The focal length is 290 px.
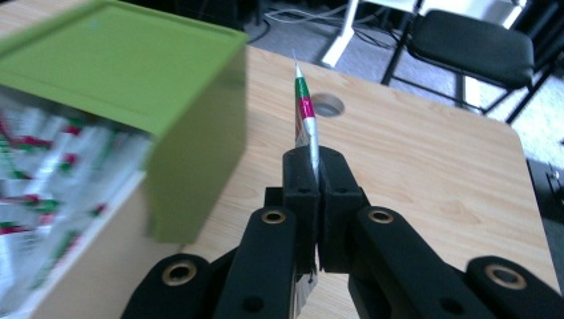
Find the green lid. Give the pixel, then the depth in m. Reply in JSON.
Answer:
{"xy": [127, 73], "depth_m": 0.179}

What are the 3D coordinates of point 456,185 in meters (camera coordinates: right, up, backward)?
(0.191, -0.029, -0.313)

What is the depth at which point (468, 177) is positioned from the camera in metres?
0.323

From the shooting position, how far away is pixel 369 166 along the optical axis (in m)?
0.318

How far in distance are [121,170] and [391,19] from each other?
198.1cm

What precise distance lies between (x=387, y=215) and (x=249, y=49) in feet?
1.406

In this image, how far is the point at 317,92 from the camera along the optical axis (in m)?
0.398

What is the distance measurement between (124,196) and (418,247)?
0.416 feet

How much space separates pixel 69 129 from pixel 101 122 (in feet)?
0.068

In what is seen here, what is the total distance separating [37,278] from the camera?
129mm

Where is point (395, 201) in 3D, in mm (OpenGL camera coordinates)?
(115, -43, -292)

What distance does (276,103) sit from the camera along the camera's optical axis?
0.374 metres

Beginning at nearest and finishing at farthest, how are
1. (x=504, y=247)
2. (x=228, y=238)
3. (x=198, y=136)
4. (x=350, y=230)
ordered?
(x=350, y=230) → (x=198, y=136) → (x=228, y=238) → (x=504, y=247)

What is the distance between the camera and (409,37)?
953 mm

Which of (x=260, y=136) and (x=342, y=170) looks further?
(x=260, y=136)

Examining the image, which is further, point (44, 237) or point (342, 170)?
point (44, 237)

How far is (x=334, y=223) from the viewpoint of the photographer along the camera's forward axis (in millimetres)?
79

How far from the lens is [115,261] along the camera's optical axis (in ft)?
0.481
